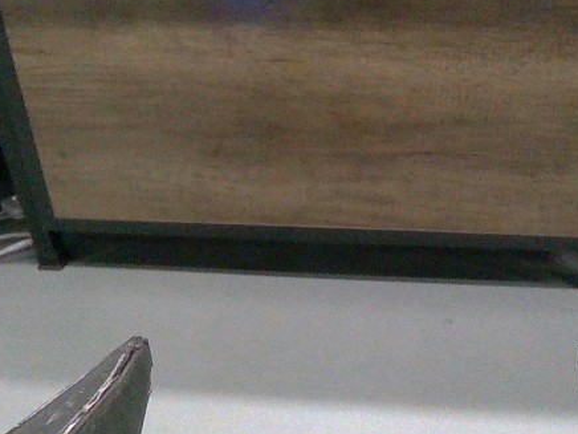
I'd like to know the distance between the spot at pixel 76,90 and the panel at 318,100.
39.2 centimetres.
Find the depth of the spot at pixel 147,178.
93.9 centimetres.
Compute the depth of the panel at 318,100 in camera coordinates.
82.8 centimetres.
Depth to the spot at pixel 23,141, please.
92.9 centimetres.
i need the depth for the spot at pixel 402,89
80.3 centimetres.
